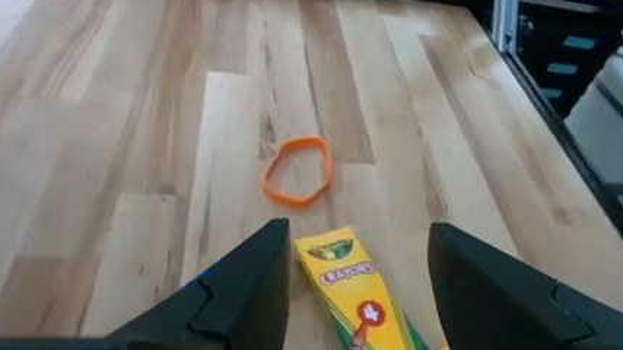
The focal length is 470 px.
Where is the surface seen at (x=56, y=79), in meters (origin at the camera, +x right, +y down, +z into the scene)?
(-0.198, -0.074, 0.365)

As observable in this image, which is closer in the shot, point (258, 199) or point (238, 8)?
point (258, 199)

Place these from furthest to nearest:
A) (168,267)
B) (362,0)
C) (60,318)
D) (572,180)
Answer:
(362,0), (572,180), (168,267), (60,318)

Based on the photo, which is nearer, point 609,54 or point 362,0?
point 362,0

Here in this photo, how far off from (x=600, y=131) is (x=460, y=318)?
93.98 inches

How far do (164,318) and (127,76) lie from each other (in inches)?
14.14

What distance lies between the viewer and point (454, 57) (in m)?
0.508

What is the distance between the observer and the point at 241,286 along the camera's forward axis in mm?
74

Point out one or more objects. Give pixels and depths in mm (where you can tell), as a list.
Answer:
- lone orange band [295, 169]
- crayon box [368, 324]: 243 mm

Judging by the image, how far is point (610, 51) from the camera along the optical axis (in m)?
0.673

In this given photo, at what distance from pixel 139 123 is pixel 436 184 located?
0.743 ft

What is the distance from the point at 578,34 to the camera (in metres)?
0.653

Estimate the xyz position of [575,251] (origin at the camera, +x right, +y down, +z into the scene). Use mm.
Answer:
(188, 55, 334)

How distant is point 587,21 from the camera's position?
64.2 cm

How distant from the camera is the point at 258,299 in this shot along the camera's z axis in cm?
7.2

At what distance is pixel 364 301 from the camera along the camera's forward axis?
0.832ft

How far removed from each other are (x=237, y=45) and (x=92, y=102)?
5.81 inches

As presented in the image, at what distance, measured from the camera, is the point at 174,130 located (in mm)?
349
